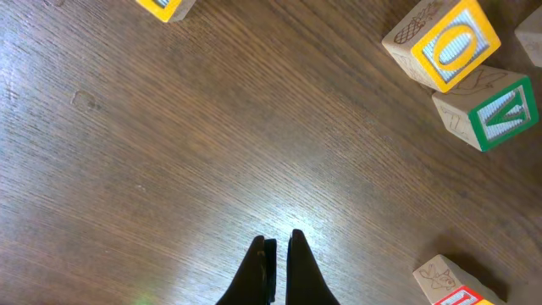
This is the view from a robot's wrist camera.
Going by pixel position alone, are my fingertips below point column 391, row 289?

No.

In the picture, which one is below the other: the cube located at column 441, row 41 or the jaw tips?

The jaw tips.

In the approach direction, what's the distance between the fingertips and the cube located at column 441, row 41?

About 57 millimeters.

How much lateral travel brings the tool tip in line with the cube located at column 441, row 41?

Right by 75 millimeters.

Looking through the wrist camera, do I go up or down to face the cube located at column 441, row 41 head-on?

Up.

